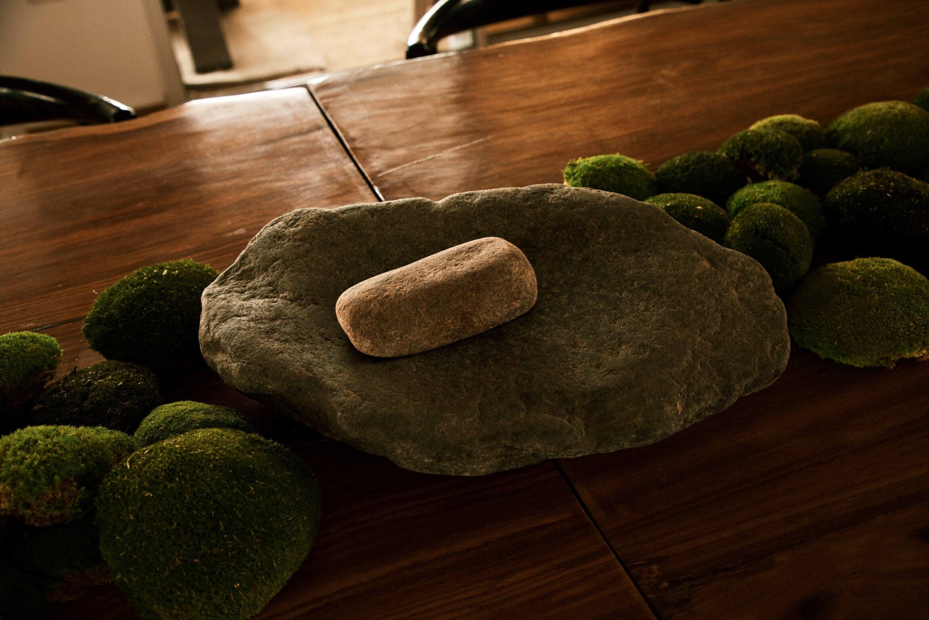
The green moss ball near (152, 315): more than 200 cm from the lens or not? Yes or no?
No.
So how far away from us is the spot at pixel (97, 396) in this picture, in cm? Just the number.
81.5
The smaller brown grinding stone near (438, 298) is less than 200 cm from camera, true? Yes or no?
Yes.
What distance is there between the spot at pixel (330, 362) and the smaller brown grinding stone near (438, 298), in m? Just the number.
0.097
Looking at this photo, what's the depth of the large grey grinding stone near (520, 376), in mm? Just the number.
800
